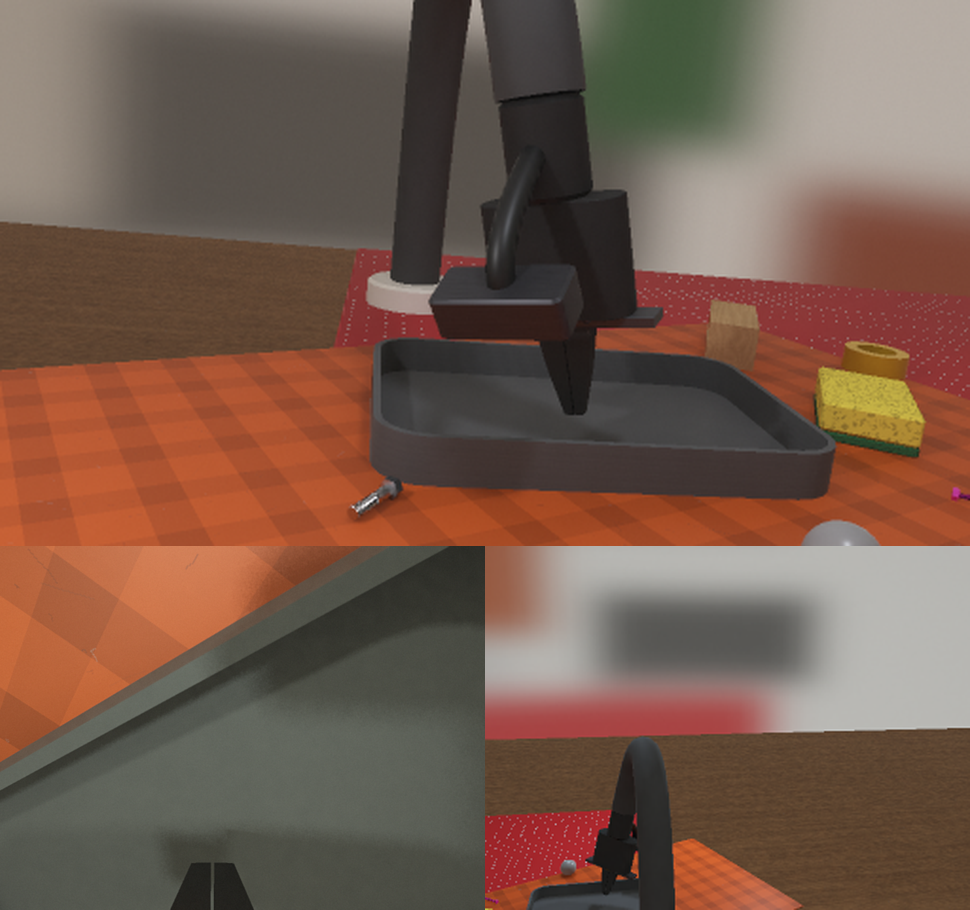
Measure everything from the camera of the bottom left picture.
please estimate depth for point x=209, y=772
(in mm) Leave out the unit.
102
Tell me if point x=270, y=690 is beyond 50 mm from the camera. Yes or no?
Yes
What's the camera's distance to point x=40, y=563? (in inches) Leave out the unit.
3.2
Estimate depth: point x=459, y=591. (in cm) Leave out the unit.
7.3
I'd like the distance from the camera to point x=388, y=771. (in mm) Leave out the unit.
94
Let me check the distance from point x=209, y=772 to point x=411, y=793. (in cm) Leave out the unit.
5.7
